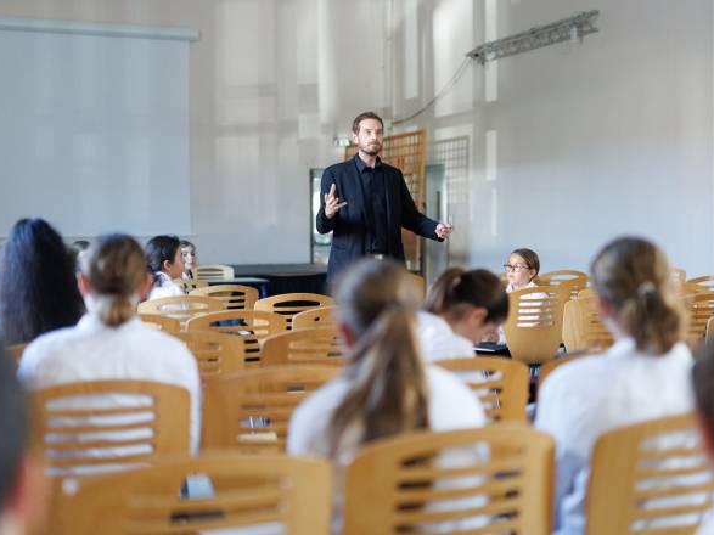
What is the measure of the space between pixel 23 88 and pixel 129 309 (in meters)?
9.71

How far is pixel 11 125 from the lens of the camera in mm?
11159

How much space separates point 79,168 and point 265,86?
2804mm

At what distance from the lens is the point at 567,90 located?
32.6 feet

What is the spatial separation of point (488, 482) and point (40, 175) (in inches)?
420

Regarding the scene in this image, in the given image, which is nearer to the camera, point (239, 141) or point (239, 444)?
point (239, 444)

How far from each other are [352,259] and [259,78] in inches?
314

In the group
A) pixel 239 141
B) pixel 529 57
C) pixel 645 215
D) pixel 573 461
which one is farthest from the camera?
pixel 239 141

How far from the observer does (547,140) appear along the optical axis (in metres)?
10.3

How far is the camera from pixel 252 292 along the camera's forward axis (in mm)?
5930

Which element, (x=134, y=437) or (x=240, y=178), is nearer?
(x=134, y=437)

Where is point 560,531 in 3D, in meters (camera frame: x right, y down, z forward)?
(0.45, 0.59, 2.00)

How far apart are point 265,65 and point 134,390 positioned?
11.0 meters

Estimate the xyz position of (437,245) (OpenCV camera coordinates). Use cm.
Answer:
(116, -33, 1299)

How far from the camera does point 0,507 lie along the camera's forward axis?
25.4 inches

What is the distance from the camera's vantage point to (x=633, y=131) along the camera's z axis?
9.00 meters

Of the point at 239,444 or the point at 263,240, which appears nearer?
the point at 239,444

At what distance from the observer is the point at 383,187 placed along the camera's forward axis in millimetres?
5155

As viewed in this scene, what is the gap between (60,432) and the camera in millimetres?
2059

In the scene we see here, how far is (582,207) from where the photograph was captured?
972 cm

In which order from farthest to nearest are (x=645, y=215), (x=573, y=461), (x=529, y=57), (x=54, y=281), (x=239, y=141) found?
(x=239, y=141), (x=529, y=57), (x=645, y=215), (x=54, y=281), (x=573, y=461)

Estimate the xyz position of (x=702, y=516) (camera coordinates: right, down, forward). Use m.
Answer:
(0.70, 0.50, 1.81)

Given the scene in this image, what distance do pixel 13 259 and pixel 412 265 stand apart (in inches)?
402
